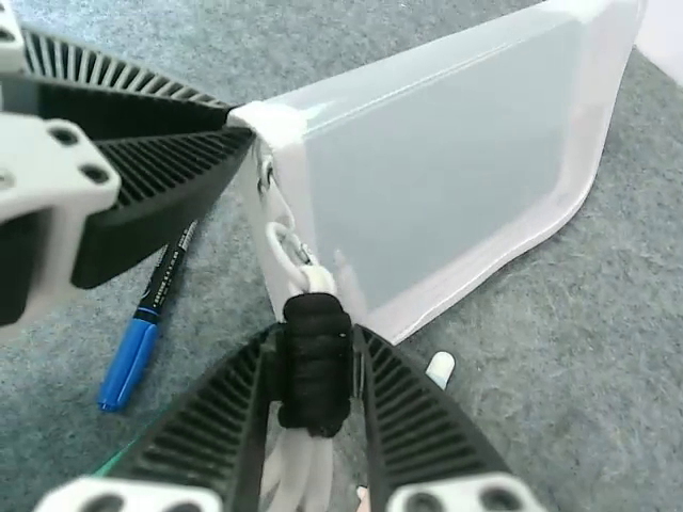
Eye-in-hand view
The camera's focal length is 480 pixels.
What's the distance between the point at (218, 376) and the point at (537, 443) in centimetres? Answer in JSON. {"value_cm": 18.5}
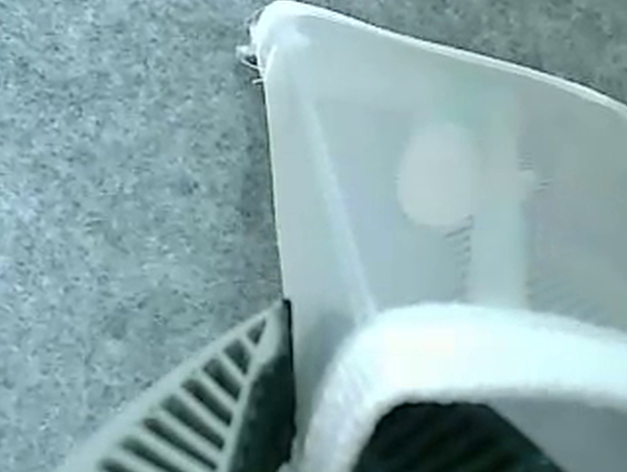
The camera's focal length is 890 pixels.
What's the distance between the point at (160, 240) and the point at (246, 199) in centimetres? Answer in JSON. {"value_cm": 2.7}
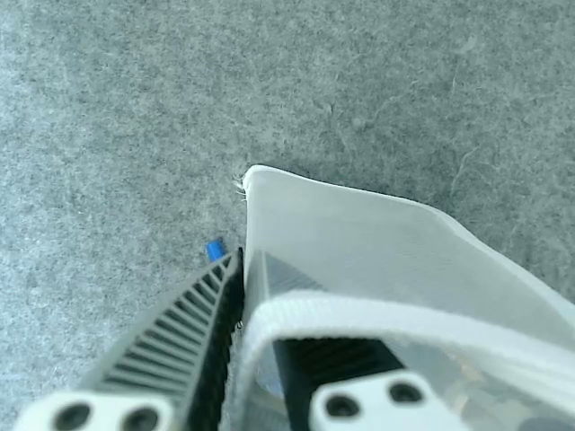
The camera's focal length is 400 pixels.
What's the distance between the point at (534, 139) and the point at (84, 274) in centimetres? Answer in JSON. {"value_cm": 30.7}
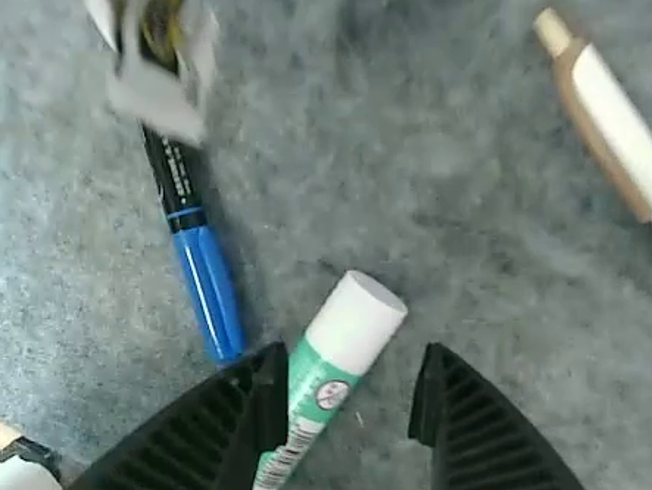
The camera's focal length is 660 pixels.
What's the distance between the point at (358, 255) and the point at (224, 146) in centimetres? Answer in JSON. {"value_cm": 5.1}
